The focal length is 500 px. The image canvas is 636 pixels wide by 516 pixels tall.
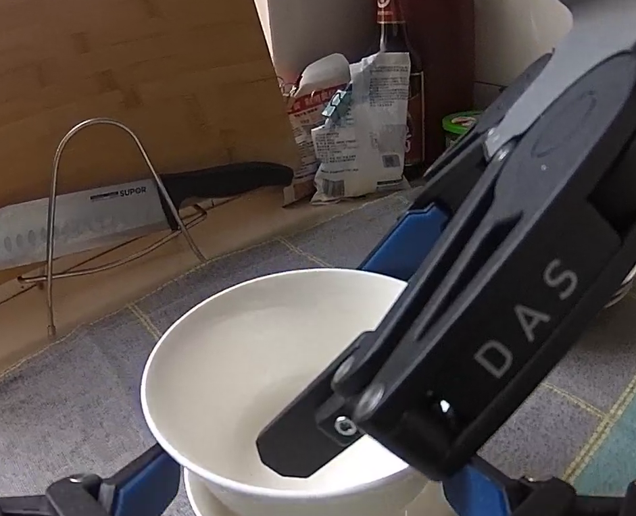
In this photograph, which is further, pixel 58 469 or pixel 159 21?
pixel 159 21

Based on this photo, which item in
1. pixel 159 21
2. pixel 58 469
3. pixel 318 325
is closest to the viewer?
pixel 318 325

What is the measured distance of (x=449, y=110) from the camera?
23.68 inches

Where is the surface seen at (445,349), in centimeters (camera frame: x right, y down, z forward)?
(1.9, 1.3, 7.1)

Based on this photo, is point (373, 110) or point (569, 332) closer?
point (569, 332)

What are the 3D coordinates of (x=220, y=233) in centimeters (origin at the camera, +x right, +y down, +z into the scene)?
(-9.5, -2.5, 49.0)

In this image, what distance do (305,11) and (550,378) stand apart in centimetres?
48.3

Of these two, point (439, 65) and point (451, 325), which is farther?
point (439, 65)

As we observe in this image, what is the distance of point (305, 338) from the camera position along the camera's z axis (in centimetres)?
19.8

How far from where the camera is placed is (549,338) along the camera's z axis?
68 millimetres

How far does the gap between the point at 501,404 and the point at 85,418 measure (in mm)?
273

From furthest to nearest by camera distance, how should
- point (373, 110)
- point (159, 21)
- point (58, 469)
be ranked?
point (373, 110) > point (159, 21) > point (58, 469)

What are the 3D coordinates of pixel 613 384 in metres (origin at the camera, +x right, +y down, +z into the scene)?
(0.183, 0.072, 0.264)

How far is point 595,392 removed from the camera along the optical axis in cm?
26.1

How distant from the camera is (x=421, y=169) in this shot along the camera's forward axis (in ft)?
1.953

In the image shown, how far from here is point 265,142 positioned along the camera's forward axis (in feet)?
1.534

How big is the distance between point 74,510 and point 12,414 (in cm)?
25.8

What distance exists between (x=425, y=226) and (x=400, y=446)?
129mm

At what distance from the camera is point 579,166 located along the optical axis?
0.219ft

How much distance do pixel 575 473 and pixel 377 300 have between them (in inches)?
5.54

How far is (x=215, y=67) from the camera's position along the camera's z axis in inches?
17.11

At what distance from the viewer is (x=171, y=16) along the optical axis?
0.405 meters

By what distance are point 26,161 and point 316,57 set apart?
36.9 cm
